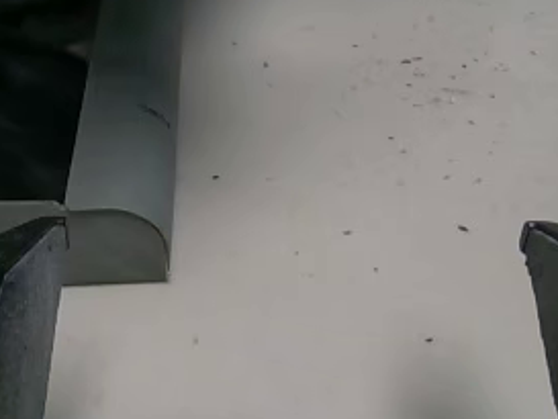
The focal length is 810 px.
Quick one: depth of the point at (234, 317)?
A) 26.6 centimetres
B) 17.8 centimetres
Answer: B
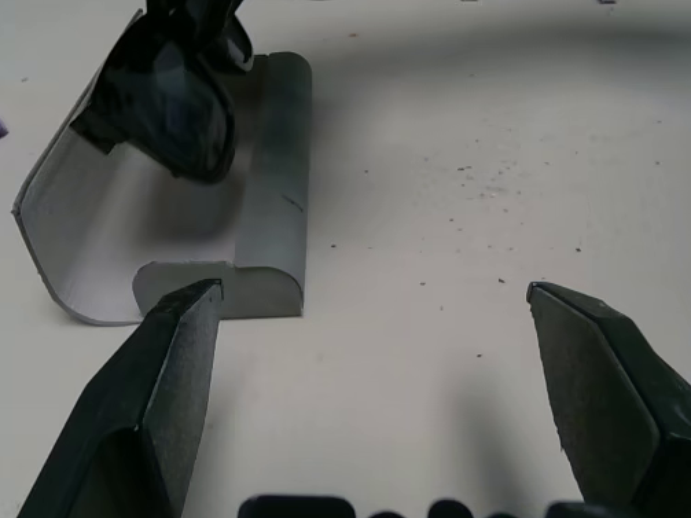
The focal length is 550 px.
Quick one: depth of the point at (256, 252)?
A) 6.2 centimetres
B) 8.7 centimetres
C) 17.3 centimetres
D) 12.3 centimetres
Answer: C
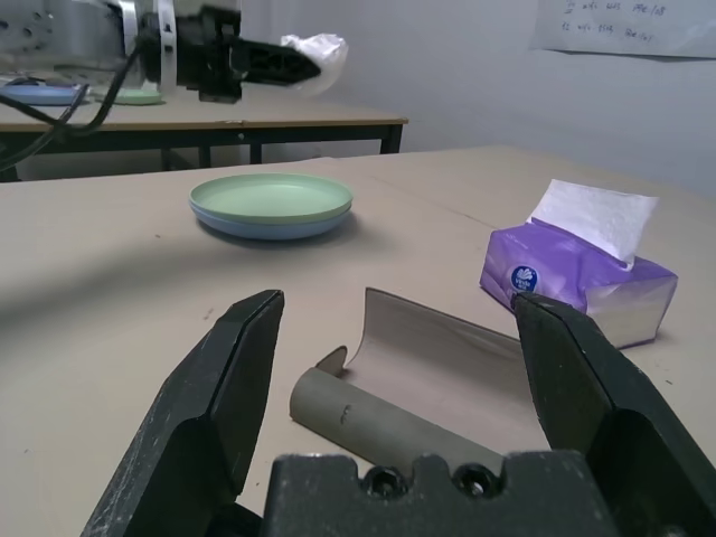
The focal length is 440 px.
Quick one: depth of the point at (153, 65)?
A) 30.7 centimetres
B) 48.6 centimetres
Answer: A
